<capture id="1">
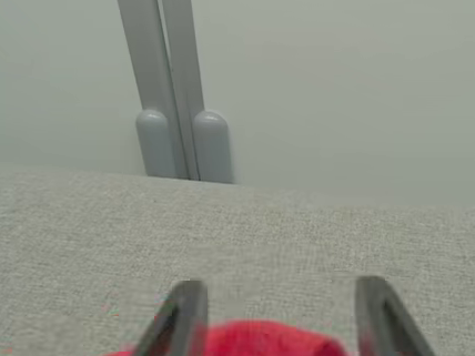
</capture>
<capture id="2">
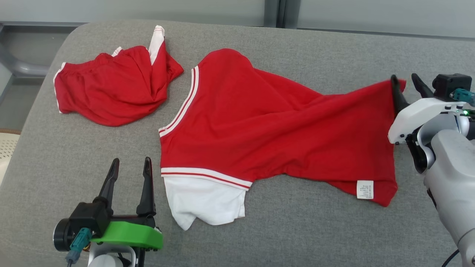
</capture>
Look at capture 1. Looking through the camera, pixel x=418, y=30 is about 20 in away.
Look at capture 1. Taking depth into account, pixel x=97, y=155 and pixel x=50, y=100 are 3 in apart.
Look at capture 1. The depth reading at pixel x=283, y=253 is 10 in.
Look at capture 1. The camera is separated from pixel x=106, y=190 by 12 in.
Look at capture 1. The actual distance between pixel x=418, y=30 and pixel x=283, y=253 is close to 14 in.
